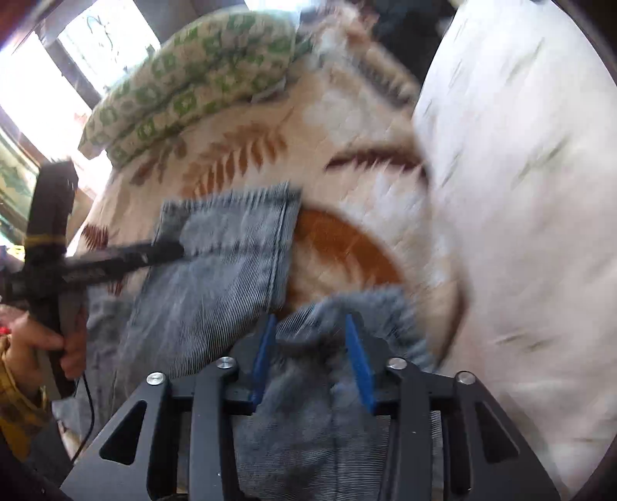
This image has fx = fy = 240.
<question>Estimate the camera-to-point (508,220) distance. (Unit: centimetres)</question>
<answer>6.0 centimeters</answer>
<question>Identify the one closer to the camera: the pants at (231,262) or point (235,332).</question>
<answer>Point (235,332)</answer>
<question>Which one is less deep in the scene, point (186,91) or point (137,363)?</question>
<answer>Point (137,363)</answer>
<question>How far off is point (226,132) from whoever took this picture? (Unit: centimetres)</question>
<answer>29.3 centimeters</answer>
